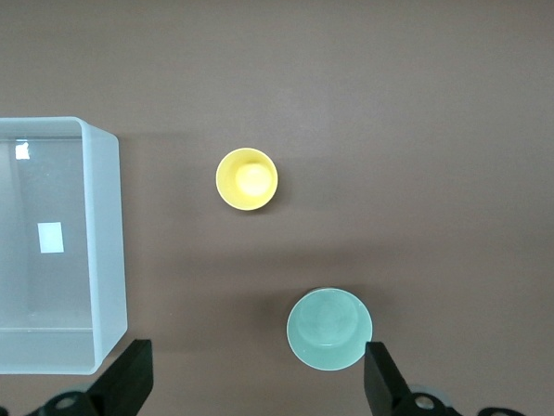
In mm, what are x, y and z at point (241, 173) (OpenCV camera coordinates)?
(-51, -50, 525)

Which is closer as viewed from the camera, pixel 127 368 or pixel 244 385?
pixel 127 368

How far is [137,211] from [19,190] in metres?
0.180

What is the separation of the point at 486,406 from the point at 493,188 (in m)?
0.340

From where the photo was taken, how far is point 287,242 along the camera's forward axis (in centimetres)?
53.5

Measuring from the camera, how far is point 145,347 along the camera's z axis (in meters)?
0.144

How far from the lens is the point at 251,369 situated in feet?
1.826

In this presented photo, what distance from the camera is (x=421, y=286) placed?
534mm

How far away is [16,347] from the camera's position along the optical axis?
1.683 feet

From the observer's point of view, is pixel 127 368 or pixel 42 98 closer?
pixel 127 368

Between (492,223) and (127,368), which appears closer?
(127,368)

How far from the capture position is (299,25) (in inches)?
19.89

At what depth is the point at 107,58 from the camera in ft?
1.702

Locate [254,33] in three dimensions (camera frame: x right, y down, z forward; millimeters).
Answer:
(-32, -246, 508)

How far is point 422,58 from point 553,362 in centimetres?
50.0

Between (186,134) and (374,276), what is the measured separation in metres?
0.348

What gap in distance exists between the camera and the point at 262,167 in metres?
0.522

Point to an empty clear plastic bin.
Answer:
[109,245]
